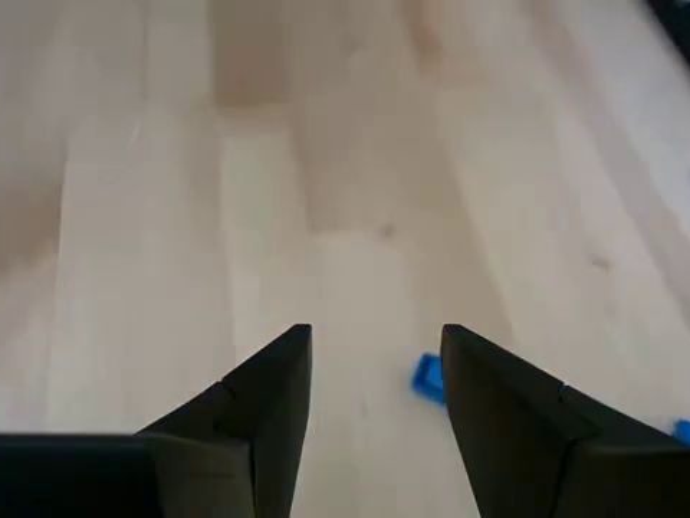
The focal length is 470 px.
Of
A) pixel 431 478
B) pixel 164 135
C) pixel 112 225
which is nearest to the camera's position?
pixel 431 478

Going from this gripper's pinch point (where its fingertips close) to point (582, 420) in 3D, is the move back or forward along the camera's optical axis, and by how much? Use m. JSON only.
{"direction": "back", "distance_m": 0.046}

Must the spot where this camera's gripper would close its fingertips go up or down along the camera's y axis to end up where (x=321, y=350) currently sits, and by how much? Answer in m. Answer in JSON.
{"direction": "down", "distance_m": 0.026}

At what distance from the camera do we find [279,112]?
1.004 ft

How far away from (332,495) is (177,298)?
0.126m

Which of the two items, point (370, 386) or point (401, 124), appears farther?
point (401, 124)

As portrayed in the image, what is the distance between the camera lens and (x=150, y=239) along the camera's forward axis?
26.1cm

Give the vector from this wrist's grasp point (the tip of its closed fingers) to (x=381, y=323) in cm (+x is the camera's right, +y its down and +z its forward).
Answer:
(1.2, 1.3, 13.5)

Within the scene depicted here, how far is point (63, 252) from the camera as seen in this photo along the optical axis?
10.06 inches

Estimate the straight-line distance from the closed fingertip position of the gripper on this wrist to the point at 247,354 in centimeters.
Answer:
14.0

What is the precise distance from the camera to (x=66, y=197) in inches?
10.69

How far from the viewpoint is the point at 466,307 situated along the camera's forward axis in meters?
0.250

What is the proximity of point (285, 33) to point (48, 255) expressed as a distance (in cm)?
22.1

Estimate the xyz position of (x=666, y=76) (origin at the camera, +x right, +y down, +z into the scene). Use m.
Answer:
(0.227, -0.129, 0.334)

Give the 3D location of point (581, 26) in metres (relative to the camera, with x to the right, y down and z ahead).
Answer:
(0.178, -0.175, 0.354)

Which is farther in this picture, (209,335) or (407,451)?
(209,335)

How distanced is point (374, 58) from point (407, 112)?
55 millimetres

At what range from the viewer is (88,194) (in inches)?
10.75

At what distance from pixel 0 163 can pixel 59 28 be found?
0.124 meters

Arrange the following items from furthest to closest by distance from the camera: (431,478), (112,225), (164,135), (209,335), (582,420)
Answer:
(164,135)
(112,225)
(209,335)
(431,478)
(582,420)

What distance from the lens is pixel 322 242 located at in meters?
0.264

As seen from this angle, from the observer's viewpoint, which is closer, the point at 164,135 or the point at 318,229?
the point at 318,229

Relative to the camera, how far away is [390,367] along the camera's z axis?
23.4cm

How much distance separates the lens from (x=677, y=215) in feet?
0.923

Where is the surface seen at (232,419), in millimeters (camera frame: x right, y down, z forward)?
(-15, 21, 61)

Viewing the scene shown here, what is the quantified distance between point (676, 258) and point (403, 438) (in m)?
0.189

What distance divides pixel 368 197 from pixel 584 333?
0.454 ft
